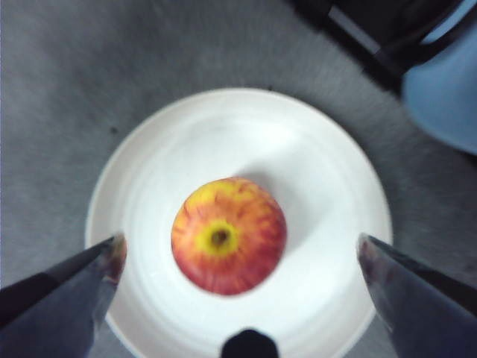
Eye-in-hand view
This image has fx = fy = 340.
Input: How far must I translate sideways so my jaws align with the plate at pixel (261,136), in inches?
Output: 0.5 inches right, roughly.
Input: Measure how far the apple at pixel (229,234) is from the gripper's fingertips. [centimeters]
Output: Distance is 4.4 centimeters.
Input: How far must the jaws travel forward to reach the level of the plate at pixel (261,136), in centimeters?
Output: Roughly 12.1 centimeters ahead of the tips.
